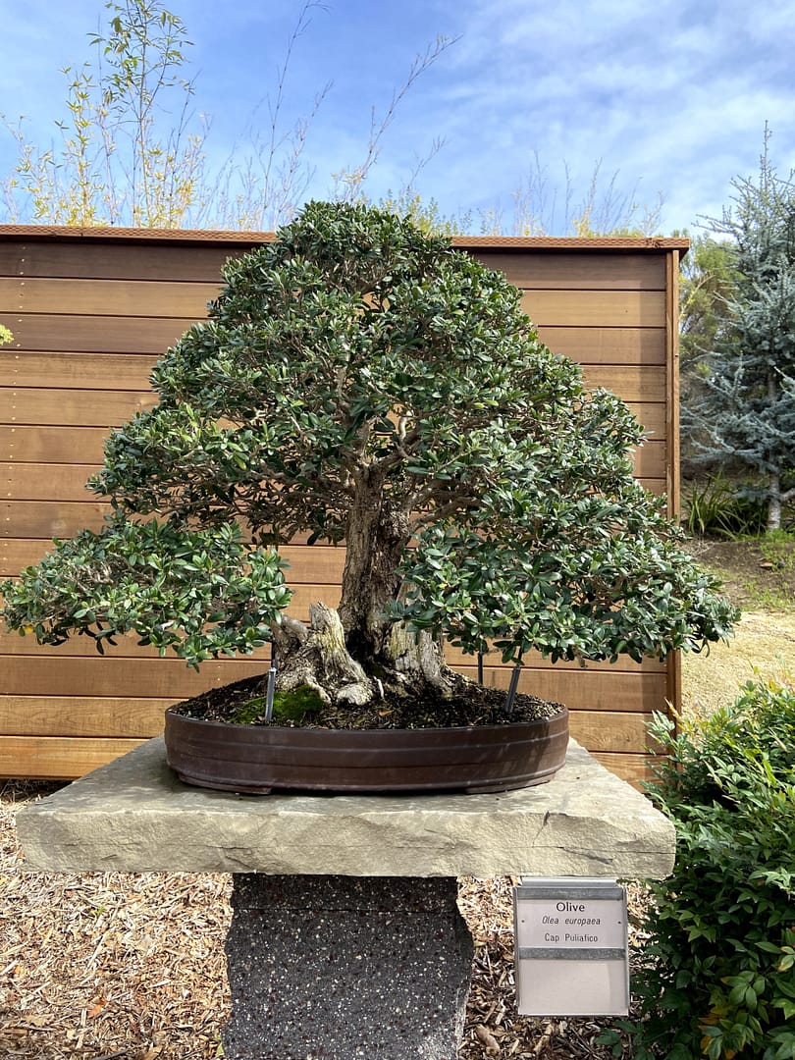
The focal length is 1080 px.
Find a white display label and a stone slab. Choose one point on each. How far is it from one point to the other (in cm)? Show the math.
White display label: pixel (571, 948), depth ≈ 155.9 cm
Stone slab: pixel (345, 828), depth ≈ 143.2 cm
Gap across the image ≈ 38.2 cm
Depth gap = 155.9 - 143.2 = 12.7 cm
Distance = √(gap across the image² + depth gap²) = √(38.2² + 12.7²) = 40.3 cm
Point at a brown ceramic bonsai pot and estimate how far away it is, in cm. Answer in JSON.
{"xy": [366, 755], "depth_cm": 147.8}
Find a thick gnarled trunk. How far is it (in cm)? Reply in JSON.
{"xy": [361, 619], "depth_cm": 176.2}
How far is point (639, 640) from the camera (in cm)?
150.6
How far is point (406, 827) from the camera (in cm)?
143.3
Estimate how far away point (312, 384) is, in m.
1.65
